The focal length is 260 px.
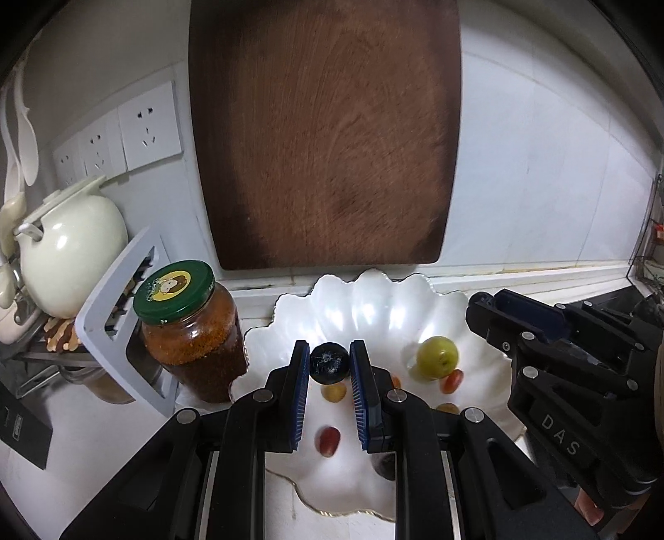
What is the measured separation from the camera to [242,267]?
0.292 metres

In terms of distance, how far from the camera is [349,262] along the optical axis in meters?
0.292

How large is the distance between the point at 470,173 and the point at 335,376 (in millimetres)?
287

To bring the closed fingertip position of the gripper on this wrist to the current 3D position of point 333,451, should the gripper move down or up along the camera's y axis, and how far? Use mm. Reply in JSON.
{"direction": "down", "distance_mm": 120}

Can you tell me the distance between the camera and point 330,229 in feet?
0.878

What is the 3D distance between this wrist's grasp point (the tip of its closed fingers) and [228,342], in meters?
0.127

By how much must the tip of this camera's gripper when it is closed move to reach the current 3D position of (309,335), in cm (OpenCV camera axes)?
(-2.2, 2.8, 16.5)

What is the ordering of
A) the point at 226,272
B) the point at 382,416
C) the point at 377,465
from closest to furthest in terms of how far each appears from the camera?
the point at 382,416, the point at 377,465, the point at 226,272

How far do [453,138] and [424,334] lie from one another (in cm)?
23.4

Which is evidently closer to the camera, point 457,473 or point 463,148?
point 457,473

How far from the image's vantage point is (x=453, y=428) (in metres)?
0.061

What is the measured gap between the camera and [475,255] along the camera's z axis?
335mm

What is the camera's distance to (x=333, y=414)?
238mm

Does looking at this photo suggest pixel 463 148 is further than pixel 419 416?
Yes

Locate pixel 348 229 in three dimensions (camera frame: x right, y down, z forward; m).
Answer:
(0.021, -0.056, 0.268)

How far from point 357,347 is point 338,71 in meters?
0.224

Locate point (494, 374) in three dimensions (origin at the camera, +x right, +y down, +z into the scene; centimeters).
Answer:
(17.9, 10.0, 22.1)

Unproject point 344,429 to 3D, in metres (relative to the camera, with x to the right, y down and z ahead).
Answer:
(0.016, 0.147, 0.224)

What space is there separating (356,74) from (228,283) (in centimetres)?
30.5

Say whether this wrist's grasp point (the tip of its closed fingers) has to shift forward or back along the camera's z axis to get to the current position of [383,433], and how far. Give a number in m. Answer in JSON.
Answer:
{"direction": "back", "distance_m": 0.066}

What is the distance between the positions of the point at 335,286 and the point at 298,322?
66 mm

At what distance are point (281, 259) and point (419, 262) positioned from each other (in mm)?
163

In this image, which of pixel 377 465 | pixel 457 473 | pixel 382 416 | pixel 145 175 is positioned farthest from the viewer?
pixel 145 175

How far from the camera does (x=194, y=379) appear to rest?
208 millimetres

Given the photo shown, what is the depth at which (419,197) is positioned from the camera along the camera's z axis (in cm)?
24.6

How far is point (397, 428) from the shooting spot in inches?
2.60
